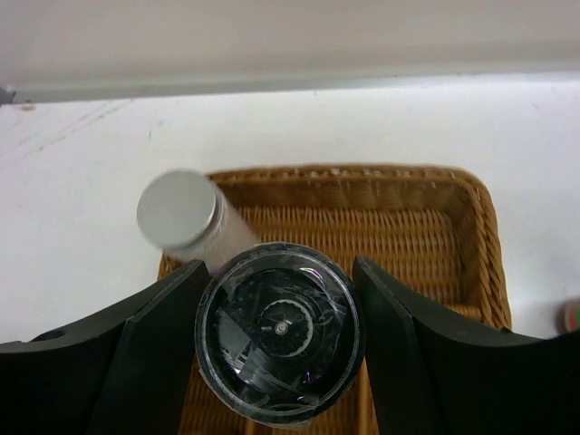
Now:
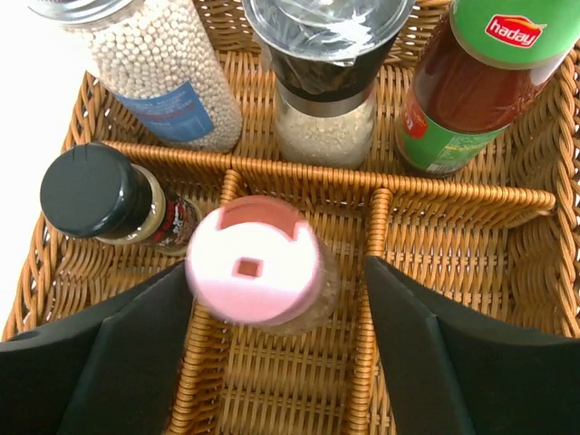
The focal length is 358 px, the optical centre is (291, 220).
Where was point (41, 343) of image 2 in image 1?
on the gripper
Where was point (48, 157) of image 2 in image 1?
[132, 287]
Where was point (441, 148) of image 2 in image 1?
hidden
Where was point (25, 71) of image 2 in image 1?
[115, 224]
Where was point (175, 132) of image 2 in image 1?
hidden
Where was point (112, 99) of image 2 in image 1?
hidden
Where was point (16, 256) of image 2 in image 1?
hidden
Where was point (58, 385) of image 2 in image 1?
on the gripper
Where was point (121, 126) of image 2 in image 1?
hidden
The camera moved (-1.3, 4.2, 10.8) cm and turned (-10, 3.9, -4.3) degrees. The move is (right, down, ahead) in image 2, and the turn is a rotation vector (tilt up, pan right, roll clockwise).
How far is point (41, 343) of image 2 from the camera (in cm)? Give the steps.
Match in image 1: it moves with the camera, so can't triangulate
Depth ≈ 6.5 cm
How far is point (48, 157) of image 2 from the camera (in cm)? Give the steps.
Match in image 1: (132, 287)
Lens distortion: small
With the camera's turn undone = (132, 287) rotated by (10, -3.9, 4.3) degrees = (102, 212)
Shift in y = 212 − 157 = 55 px
Pixels from centre = 212 − 220 = -8 px
Depth = (focal length × move down − pixels from centre × move ahead) / shift = (358 × 4.2 − (-8) × 10.8) / 55 = (1503.6 − (-86.4)) / 55 = 1590 / 55 = 28.9 cm
